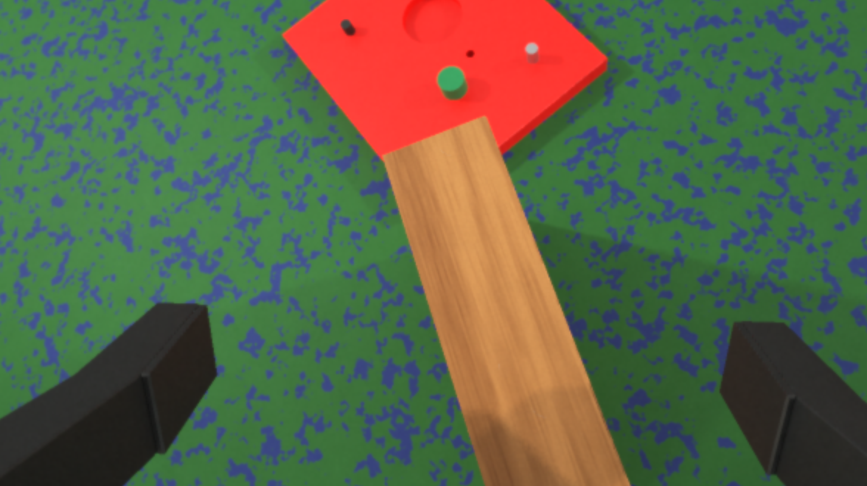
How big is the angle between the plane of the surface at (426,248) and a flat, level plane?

0 deg

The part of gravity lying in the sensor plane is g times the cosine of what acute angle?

72 deg

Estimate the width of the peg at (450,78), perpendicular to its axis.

1.3 centimeters

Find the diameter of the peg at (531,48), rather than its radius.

0.6 centimeters

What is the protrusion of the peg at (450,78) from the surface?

1.0 centimeters

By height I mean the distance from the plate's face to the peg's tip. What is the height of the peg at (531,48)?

1.0 centimeters

